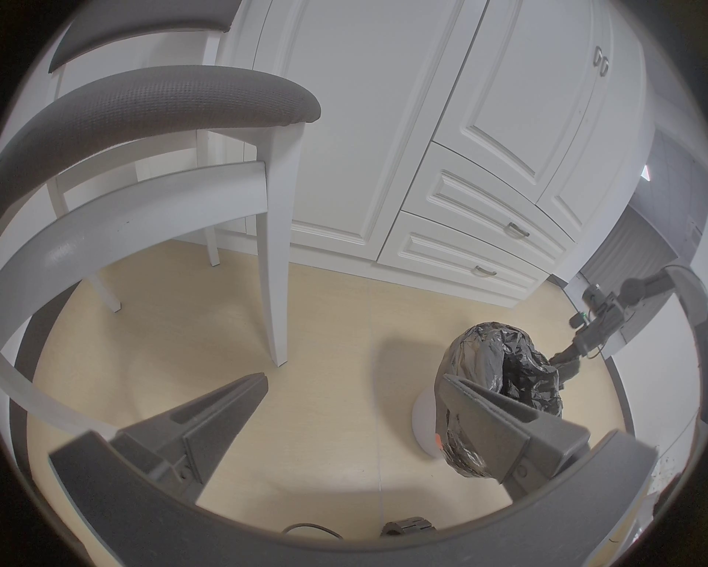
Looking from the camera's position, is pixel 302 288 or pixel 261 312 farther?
pixel 302 288

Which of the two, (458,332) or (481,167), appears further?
(458,332)

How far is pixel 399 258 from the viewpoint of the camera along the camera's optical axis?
1.888 ft

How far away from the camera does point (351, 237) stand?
1.738 feet

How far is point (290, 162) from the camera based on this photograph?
0.12 m

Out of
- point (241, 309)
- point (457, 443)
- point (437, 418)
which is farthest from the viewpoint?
point (241, 309)

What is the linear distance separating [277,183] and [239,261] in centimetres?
51.3

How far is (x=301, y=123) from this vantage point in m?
0.10

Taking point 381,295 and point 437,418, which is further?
point 381,295

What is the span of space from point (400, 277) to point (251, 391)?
608mm

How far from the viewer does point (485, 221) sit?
0.47 meters

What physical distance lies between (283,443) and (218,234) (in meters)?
0.58

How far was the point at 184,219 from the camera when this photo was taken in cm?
8.8

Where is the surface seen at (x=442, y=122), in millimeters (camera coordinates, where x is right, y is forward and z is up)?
(190, 305, 343)

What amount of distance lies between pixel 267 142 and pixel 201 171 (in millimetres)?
48

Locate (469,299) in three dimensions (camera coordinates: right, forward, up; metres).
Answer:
(0.502, 0.739, -0.068)

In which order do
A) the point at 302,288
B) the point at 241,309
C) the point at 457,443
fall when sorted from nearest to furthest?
1. the point at 457,443
2. the point at 241,309
3. the point at 302,288

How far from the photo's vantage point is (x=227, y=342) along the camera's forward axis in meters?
0.37

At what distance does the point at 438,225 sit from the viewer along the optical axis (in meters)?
0.49

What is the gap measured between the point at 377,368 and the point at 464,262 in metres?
0.45

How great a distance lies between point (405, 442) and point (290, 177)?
49.1 cm

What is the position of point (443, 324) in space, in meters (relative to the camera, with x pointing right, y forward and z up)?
(0.307, 0.601, -0.136)

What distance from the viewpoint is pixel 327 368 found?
0.41 m
